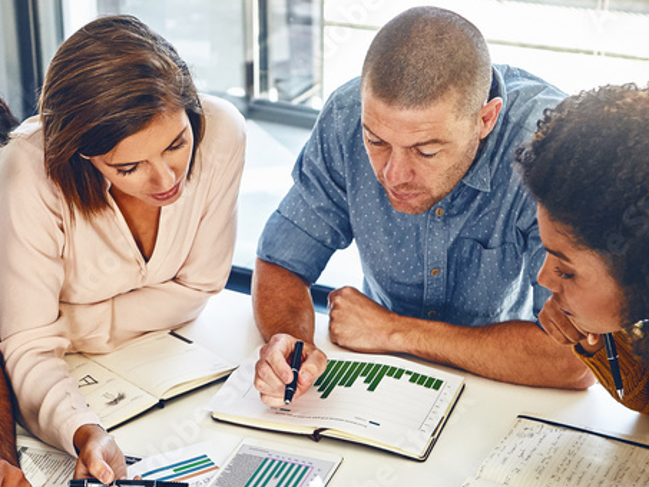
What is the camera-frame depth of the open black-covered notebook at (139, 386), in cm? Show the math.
Opposite edges: (99, 423), (234, 364)
Real size parallel to the image plane ≈ 25.0 cm
Size in the image = √((234 − 99)² + (423 − 364)²) = 147 px
Focal length ≈ 1100 px
Distance = focal length × real size / size in the image = 1100 × 25.0 / 147 = 187.1 cm
